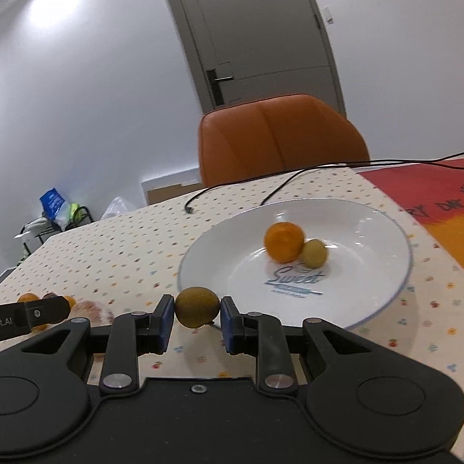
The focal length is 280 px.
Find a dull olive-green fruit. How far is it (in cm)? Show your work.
Position in the image: (197, 311)
Opposite edges: (197, 286), (197, 328)
Span in the image = 328 − 286 = 42 px
Physical span ≈ 2.1 cm
Distance from the camera = focal length × physical span ÷ span in the image = 280 × 2.1 ÷ 42 = 14.0 cm
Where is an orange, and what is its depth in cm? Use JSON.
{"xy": [284, 241], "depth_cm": 25.3}
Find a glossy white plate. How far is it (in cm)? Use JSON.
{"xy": [376, 287], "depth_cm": 18.4}
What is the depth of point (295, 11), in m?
1.183
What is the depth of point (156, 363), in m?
0.201
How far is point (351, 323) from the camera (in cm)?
14.2
